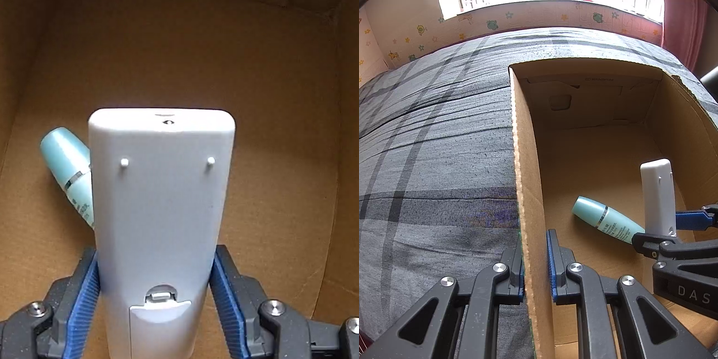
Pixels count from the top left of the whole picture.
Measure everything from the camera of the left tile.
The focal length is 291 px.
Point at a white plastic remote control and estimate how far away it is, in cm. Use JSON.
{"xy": [161, 229], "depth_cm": 9.2}
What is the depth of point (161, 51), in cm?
16.9
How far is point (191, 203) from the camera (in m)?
0.090
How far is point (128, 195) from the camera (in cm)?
8.7
